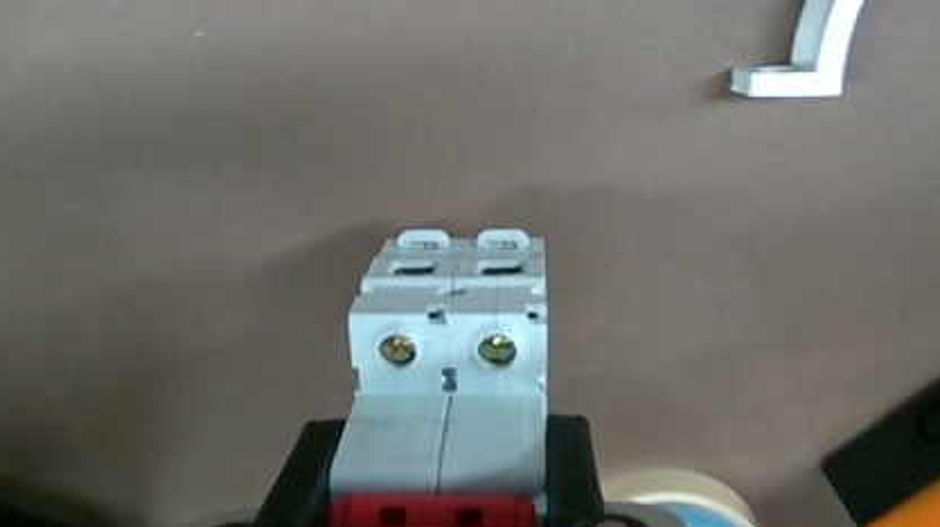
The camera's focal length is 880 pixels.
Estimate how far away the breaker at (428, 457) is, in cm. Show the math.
Real size ~ 3.4 cm
Edge pixels: (336, 458), (544, 456)
Apparent size = sqrt((544 - 336)**2 + (458 - 456)**2) = 208 px
Depth = focal length * real size / apparent size = 880 * 3.4 / 208 = 14.4 cm
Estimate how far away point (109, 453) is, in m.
0.243
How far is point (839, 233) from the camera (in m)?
0.229
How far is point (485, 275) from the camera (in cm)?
17.3
